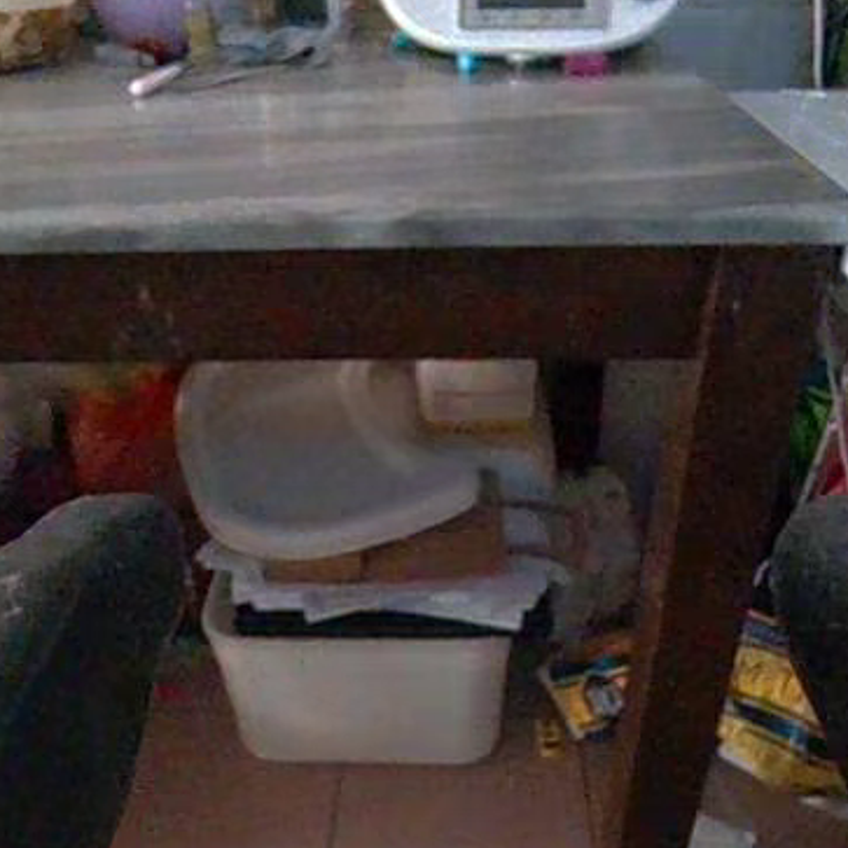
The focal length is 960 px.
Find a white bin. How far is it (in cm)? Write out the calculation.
Position in the image: (314, 699)
Edge pixels: (219, 661), (499, 722)
Size in pixels = sqrt((499 - 219)**2 + (722 - 661)**2) = 287 px
Physical size ~ 30.2 cm
Depth = focal length * physical size / size in pixels = 960 * 30.2 / 287 = 101.0 cm
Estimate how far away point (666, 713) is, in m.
0.708
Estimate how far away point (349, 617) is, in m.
0.932
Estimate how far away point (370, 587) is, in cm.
91.7
